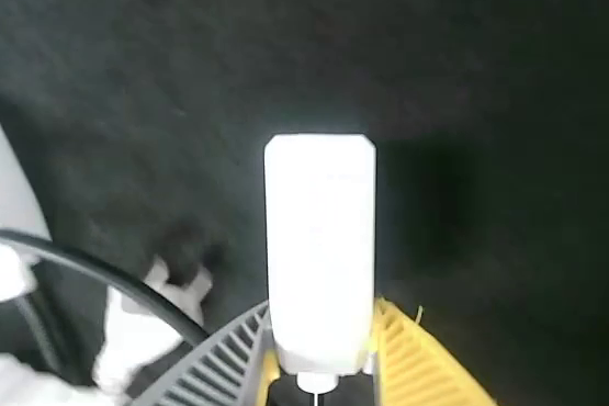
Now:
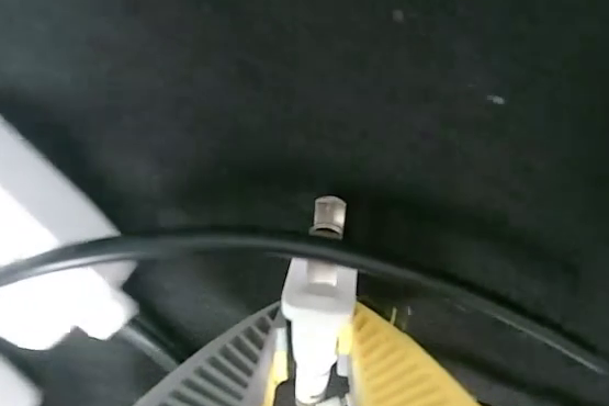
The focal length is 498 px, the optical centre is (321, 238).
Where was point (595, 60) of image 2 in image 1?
[384, 220]
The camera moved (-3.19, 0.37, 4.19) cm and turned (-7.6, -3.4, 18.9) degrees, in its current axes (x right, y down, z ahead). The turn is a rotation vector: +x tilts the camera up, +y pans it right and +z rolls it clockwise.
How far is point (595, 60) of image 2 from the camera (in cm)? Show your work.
Match in image 1: (384, 220)
Lens distortion: small
Corrected for the turn = (384, 220) rotated by (7.6, 3.4, -18.9) degrees = (395, 129)
Shift in x = 395 - 595 = -200 px
Pixels from centre = 395 - 321 = 74 px
Depth = (focal length * move right - pixels from centre * move ahead) / shift = (498 * (-3.19) - 74 * 4.19) / (-200) = (-1588.62 - 310.06) / (-200) = -1898.68 / (-200) = 9.5 cm
